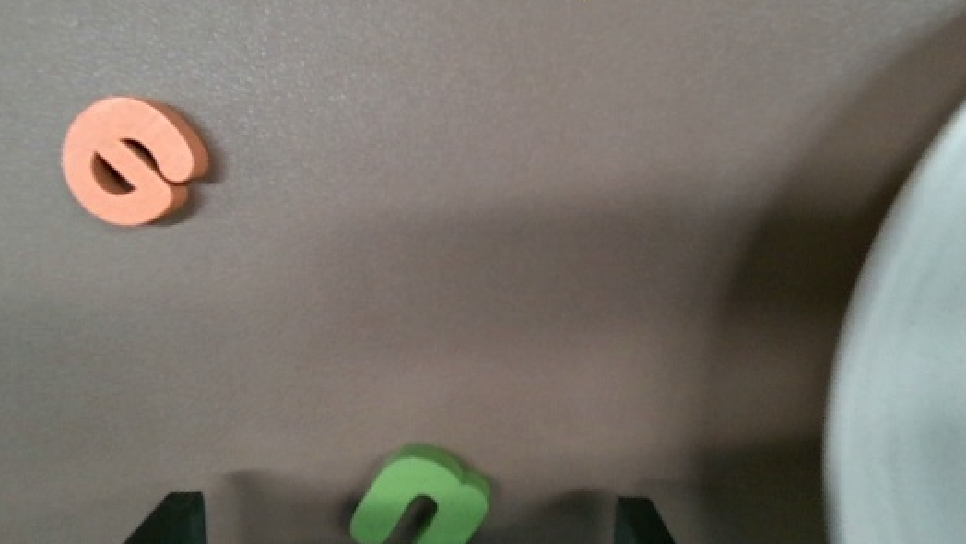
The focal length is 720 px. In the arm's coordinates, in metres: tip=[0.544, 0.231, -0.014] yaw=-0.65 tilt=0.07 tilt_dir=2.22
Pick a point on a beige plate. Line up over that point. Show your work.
Beige plate: at (957, 401)
Where the gripper would land: (416, 515)
Error right in the image ~ 0.111 m
Error up in the image ~ 0.031 m
Image right, in the arm's axes = (cos(yaw), sin(yaw)) = (cos(-0.65), sin(-0.65)) = (0.796, -0.605)
Image up, in the arm's axes = (-sin(yaw), cos(yaw)) = (0.605, 0.796)
Move = error right * image right + error up * image up = 0.111 * (0.796, -0.605) + 0.031 * (0.605, 0.796) = (0.107, -0.042) m
Target = tip + move = (0.544, 0.231) + (0.107, -0.042) = (0.651, 0.189) m
Distance to move = sqrt(0.107**2 + (-0.042)**2) = 0.115 m
Already lined up (within 0.02 m)? 0.115 >= 0.02, so no
